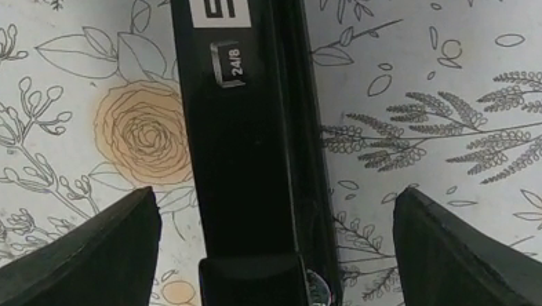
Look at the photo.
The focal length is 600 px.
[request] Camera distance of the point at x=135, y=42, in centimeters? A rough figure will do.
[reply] 18
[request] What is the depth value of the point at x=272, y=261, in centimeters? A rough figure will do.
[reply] 14
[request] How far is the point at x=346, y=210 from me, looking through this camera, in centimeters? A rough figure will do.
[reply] 20
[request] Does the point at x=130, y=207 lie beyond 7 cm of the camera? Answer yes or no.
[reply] Yes
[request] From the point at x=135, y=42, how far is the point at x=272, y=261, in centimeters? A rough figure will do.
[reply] 8
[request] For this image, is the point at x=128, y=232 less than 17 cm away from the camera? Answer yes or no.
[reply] Yes
